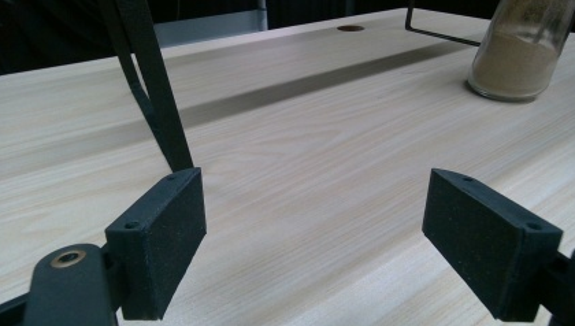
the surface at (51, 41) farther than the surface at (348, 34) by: 43 inches
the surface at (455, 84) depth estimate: 14 inches
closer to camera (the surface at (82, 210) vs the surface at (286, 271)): the surface at (286, 271)
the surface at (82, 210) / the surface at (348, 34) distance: 20 inches
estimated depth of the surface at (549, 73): 12 inches
